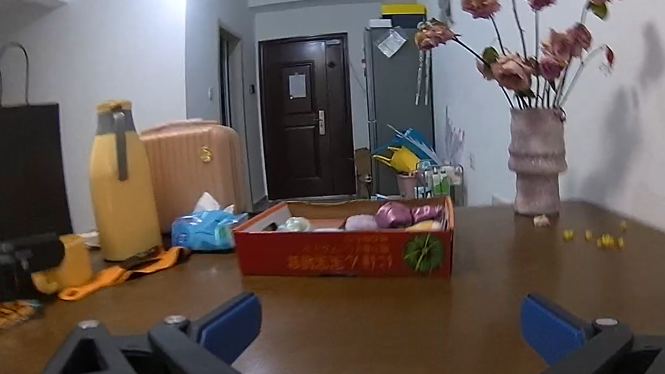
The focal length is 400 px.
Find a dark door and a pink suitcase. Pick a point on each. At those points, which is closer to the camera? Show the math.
Dark door: pixel (306, 116), depth: about 492.2 cm
Pink suitcase: pixel (199, 169), depth: about 77.8 cm
Depths: 77.8 < 492.2
Closer to the camera: pink suitcase
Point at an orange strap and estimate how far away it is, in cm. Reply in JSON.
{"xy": [124, 271], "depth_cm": 56.3}
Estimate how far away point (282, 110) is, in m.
4.885
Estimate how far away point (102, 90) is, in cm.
258.9
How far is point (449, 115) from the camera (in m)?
2.751
